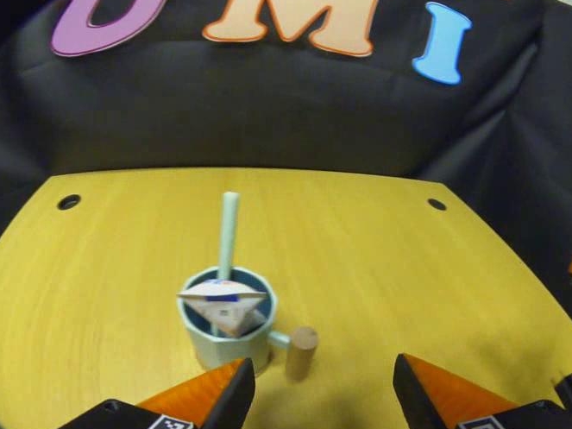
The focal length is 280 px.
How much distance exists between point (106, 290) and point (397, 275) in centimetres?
41.8

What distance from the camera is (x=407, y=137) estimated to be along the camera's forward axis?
62.6 cm

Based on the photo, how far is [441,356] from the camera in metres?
0.261

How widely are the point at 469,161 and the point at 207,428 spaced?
2.890ft

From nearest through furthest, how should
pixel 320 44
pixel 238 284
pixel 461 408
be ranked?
pixel 461 408
pixel 238 284
pixel 320 44

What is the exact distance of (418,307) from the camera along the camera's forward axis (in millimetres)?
333

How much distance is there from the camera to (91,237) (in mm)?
368

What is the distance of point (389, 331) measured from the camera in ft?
0.969

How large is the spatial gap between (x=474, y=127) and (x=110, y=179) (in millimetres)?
938

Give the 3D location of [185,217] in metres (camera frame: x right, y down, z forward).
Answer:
(-0.171, 0.003, 0.447)

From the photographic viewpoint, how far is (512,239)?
2.000ft

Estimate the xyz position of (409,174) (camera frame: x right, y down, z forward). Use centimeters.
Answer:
(33.6, -13.3, 70.6)

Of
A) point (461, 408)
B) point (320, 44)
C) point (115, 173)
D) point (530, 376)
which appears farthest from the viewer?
point (115, 173)

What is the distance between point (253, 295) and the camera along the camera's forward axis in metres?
0.141

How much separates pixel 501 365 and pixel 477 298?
14.3 cm

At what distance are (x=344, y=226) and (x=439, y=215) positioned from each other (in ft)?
0.920

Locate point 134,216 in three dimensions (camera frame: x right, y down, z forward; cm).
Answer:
(-26.5, -0.5, 43.1)

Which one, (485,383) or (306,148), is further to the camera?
(306,148)

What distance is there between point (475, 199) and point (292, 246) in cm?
66.8

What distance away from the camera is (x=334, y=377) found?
0.238m

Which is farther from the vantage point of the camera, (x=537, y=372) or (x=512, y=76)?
(x=512, y=76)

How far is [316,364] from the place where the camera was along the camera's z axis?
0.252 meters
